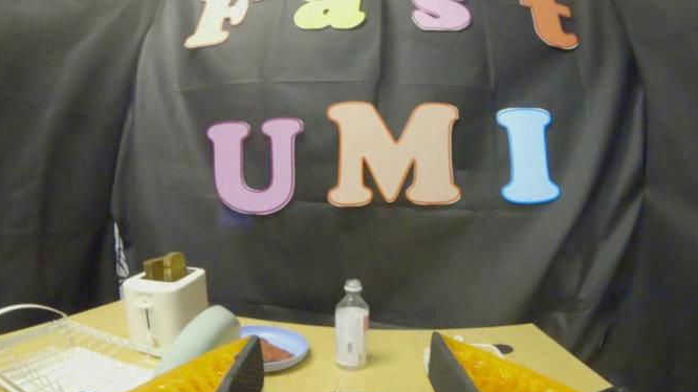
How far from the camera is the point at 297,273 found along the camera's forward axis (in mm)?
933

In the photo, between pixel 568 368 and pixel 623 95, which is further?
pixel 623 95

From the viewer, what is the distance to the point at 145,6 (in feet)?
2.982

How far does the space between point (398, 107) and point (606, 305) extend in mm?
860

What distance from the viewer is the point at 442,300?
84.2 centimetres

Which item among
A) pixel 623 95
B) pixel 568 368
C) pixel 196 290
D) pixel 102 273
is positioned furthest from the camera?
pixel 102 273

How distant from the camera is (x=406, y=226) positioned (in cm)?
88.4

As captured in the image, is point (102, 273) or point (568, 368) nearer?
point (568, 368)

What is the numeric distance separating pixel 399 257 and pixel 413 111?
450 mm

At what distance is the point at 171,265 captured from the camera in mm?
619

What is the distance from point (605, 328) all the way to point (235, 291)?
43.23 inches

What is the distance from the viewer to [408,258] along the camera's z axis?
2.885ft

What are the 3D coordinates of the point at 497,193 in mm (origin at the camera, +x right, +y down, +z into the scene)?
(388, -10, 842)

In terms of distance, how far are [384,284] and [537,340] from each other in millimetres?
435

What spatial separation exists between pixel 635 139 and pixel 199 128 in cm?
129.7

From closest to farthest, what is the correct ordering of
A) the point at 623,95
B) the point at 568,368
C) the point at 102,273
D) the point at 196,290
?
the point at 568,368, the point at 196,290, the point at 623,95, the point at 102,273

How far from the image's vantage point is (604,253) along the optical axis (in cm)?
71.7

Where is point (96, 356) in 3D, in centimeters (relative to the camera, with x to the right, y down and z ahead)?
(-48.2, 34.2, 44.5)

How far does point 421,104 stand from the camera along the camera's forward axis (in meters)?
0.891

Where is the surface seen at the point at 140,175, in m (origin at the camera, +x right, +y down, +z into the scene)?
(-0.664, -0.080, 0.952)

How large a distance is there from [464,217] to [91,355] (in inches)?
36.89

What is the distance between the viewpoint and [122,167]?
951mm
